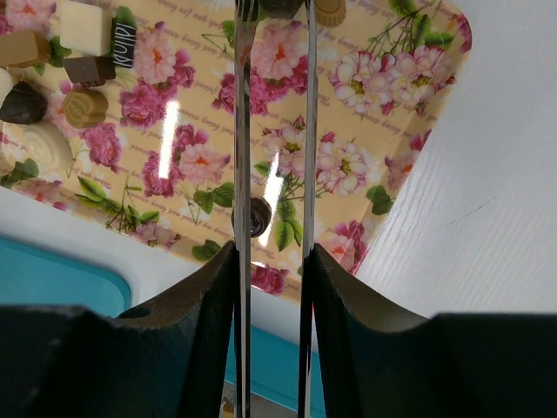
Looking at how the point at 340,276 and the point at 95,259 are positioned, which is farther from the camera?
the point at 95,259

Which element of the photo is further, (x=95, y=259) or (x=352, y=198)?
(x=95, y=259)

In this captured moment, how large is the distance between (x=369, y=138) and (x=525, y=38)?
0.10 metres

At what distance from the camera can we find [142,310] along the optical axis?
0.248ft

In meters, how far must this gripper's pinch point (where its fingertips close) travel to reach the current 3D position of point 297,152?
0.10

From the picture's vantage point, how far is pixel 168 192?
25.4cm

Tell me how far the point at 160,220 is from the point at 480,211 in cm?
23.2

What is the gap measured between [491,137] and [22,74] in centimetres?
31.8

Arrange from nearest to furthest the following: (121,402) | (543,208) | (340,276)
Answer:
(121,402) → (340,276) → (543,208)

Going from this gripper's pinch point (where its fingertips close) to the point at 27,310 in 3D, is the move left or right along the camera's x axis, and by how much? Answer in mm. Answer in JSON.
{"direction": "left", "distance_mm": 23}

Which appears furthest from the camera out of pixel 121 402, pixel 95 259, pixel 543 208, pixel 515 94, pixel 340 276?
pixel 95 259

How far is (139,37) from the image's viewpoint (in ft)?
0.71

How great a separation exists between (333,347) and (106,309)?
287mm

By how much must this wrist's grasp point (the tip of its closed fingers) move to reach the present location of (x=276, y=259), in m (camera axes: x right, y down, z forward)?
(0.000, 0.021, 0.113)

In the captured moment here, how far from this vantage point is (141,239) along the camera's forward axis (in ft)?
0.84

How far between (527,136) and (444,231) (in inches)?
3.07

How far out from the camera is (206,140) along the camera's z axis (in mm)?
235

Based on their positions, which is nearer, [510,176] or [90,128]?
[510,176]

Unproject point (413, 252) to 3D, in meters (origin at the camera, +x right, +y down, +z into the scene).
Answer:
(0.098, 0.032, 0.248)

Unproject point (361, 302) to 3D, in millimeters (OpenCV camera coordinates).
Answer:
(20, 23, 84)

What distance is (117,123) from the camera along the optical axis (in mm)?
240

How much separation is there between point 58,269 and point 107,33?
203 millimetres

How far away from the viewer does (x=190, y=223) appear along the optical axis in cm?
26.1

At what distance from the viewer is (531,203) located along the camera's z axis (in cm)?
22.5

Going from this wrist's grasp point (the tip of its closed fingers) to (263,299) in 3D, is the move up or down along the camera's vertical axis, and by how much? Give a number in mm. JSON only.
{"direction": "down", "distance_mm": 56}

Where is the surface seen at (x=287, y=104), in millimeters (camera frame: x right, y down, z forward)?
(5, -68, 220)

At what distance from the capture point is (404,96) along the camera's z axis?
211 millimetres
